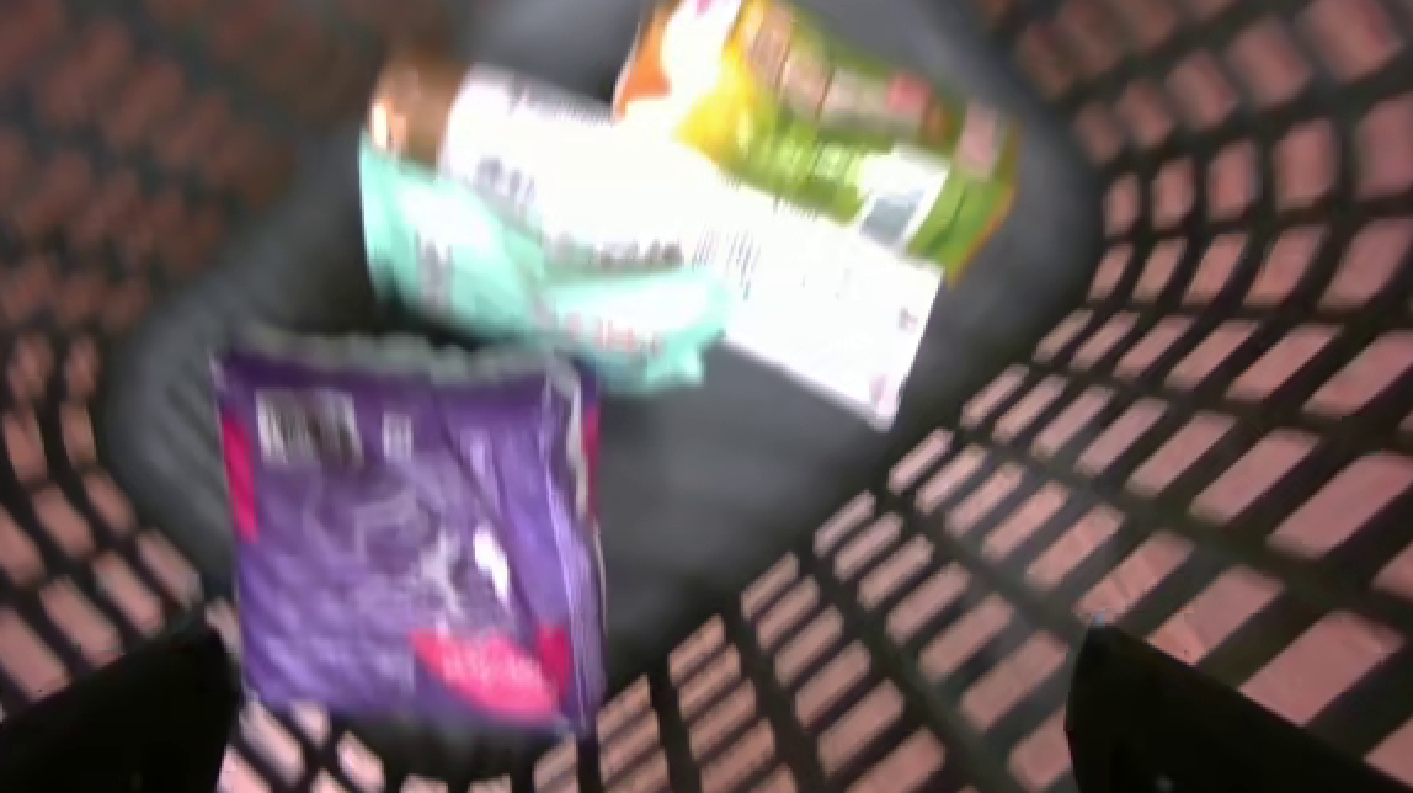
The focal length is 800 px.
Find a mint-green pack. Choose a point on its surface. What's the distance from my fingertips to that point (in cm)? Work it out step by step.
Where the fingertips would meet: pixel (627, 673), depth ≈ 9.5 cm
Mint-green pack: pixel (471, 272), depth ≈ 26.7 cm
Ahead = object depth − fingertip depth = 26.7 − 9.5 = 17.2 cm
Right of the fingertips ≈ -5.4 cm
Down from the fingertips ≈ -7.3 cm
Straight-line distance = √(ahead² + right² + down²) = √(17.2² + (-5.4)² + (-7.3)²) = 19.4 cm
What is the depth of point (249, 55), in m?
0.228
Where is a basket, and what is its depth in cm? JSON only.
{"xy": [1160, 488], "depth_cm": 19.4}
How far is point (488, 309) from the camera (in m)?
0.273
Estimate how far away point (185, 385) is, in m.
0.309
